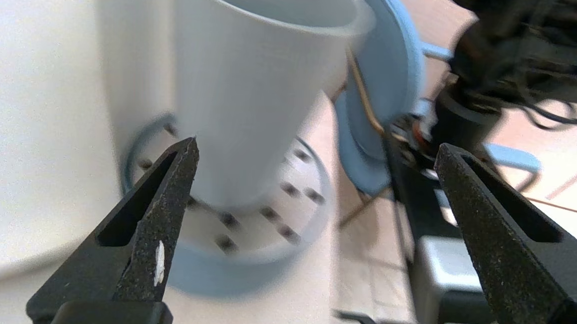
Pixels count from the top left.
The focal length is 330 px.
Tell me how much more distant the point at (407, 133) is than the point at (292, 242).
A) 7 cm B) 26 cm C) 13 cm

B

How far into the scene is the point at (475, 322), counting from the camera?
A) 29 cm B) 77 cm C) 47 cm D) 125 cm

A

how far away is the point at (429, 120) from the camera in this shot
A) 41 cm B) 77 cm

A

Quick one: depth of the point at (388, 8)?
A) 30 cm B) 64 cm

B

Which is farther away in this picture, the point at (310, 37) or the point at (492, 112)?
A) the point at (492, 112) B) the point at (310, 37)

A

